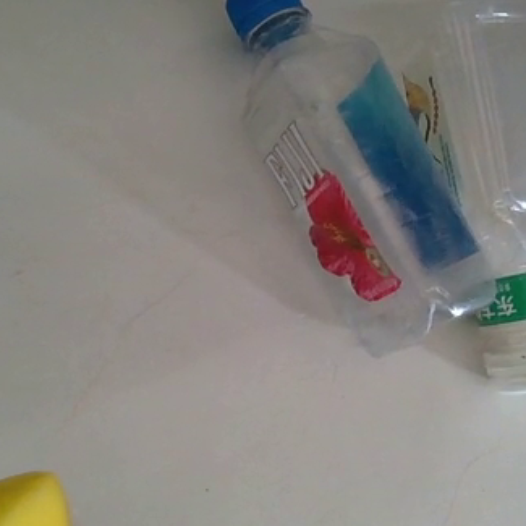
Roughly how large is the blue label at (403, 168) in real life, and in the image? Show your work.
Actual size ≈ 7.6 cm
Endpoints: (361, 86), (452, 264)
Size in pixels = √((452 − 361)² + (264 − 86)²) = 200 px
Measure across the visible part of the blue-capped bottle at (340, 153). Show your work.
Actual size ≈ 5.9 cm
Endpoints: (279, 185), (411, 118)
Size in pixels = √((411 − 279)² + (185 − 118)²) = 148 px
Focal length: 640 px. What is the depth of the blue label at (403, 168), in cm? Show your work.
Distance from the camera = focal length × actual size / size in pixels = 640 × 7.6 / 200 = 24.3 cm
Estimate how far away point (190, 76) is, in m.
0.28
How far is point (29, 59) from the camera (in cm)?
25.9
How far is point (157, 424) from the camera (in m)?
0.24
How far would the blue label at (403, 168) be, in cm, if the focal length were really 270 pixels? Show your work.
Distance from the camera = focal length × actual size / size in pixels = 270 × 7.6 / 200 = 10.3 cm
